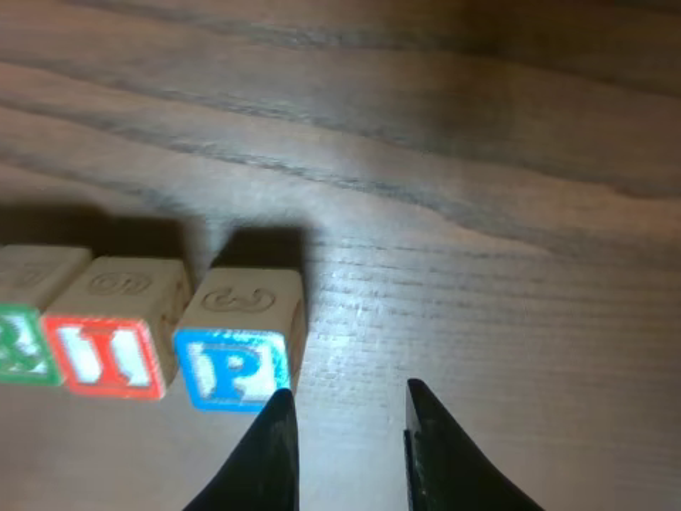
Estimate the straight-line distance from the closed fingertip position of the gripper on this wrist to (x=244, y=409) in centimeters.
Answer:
4.7

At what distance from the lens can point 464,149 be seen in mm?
119

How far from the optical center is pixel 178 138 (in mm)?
124

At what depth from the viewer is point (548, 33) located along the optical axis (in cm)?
10.4

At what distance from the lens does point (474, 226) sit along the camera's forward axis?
130 millimetres

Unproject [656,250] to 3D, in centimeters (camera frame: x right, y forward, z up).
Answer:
(8.9, 12.9, 0.1)

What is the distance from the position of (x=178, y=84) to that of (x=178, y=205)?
1.35 inches

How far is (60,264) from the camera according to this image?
0.138 meters

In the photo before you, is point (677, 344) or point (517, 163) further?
point (677, 344)

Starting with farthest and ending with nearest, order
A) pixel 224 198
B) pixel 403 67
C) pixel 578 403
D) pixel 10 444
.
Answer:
pixel 10 444 → pixel 578 403 → pixel 224 198 → pixel 403 67

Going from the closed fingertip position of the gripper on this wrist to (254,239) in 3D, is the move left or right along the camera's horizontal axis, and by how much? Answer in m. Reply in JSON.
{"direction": "left", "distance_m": 0.025}

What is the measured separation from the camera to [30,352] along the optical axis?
0.419 feet

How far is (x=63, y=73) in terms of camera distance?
0.384 feet

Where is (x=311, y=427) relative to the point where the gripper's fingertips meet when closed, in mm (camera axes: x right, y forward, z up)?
(-11, 85, -33)

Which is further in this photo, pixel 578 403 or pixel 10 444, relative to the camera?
pixel 10 444

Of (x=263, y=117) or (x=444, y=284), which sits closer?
(x=263, y=117)

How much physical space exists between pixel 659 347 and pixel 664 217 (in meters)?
0.047

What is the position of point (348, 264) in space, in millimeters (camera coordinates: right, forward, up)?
(2, 140, -3)

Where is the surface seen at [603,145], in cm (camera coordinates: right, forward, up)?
(6.7, 11.6, 2.8)

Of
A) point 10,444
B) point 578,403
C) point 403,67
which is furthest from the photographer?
point 10,444

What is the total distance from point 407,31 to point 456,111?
0.073 ft

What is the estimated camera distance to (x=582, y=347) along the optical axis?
0.489ft

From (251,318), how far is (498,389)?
93 millimetres

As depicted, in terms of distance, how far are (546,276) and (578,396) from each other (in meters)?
0.054

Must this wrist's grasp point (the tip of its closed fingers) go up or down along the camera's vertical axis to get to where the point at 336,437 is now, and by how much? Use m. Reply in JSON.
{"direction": "down", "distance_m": 0.038}

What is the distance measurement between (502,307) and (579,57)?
7.3 cm

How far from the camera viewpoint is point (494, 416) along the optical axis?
16.9 centimetres
